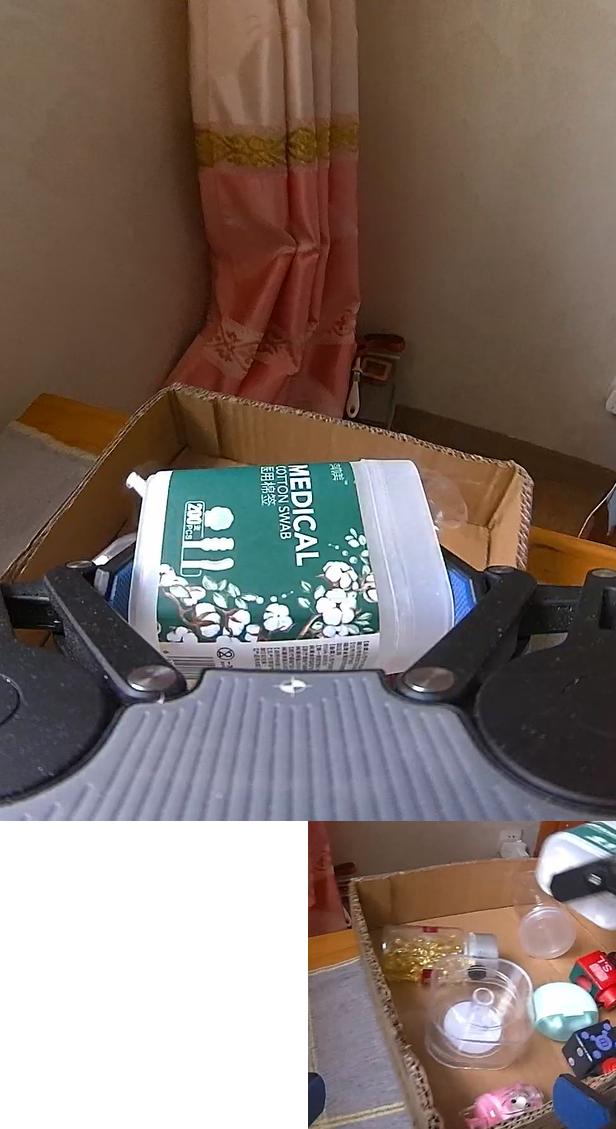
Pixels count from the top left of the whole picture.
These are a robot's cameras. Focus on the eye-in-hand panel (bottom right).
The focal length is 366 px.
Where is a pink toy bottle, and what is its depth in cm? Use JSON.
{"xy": [502, 1104], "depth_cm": 21.4}
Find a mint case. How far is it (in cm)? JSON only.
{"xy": [563, 1010], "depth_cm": 26.8}
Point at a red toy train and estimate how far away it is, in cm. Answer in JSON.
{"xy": [605, 975], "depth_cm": 28.7}
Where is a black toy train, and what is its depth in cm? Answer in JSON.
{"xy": [600, 1049], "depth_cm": 24.1}
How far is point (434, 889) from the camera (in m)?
0.348
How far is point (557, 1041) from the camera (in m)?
0.276
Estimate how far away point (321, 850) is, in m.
0.759
